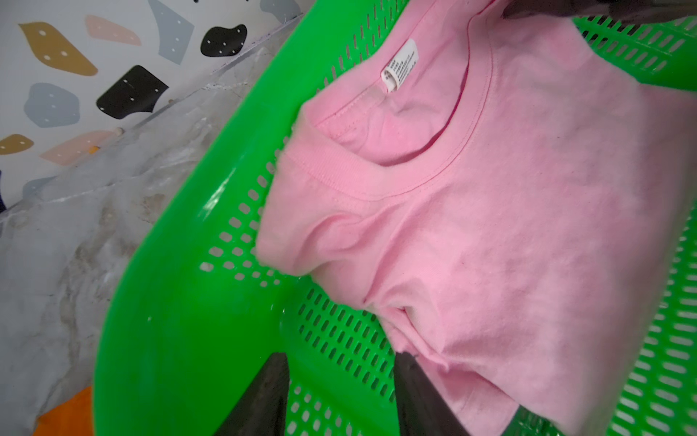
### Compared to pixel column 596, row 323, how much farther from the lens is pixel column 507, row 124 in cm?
2.8

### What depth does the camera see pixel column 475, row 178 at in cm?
16.5

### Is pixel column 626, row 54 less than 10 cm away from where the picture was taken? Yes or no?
No

